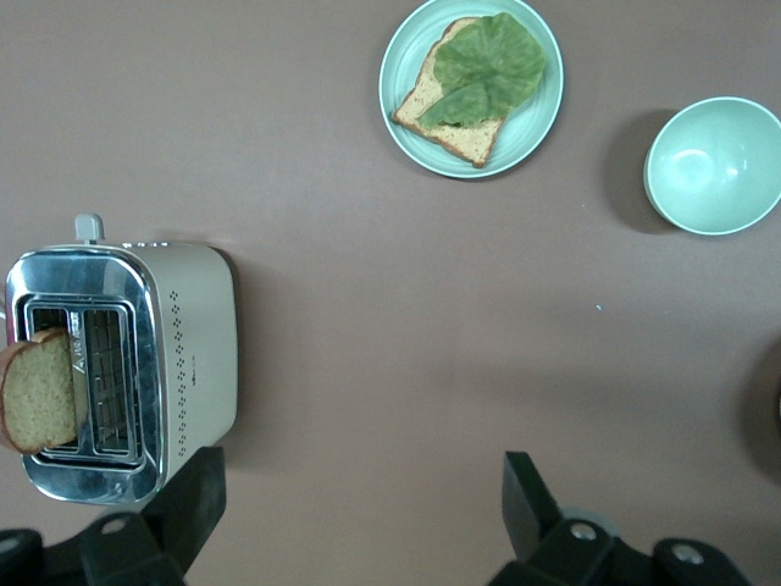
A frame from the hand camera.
How far left or right should I steer the arm to line up with the toaster at column 122, row 365? Answer in a sentence.
Lining my fingers up with the toaster at column 122, row 365 takes a sideways move of 24.2 cm to the left.

In the direction the fingers point, how far is the toaster at column 122, row 365 ahead of the jaws? Answer in a sentence.
Along the gripper's pointing direction, the toaster at column 122, row 365 lies ahead of the fingertips by 26.9 cm.

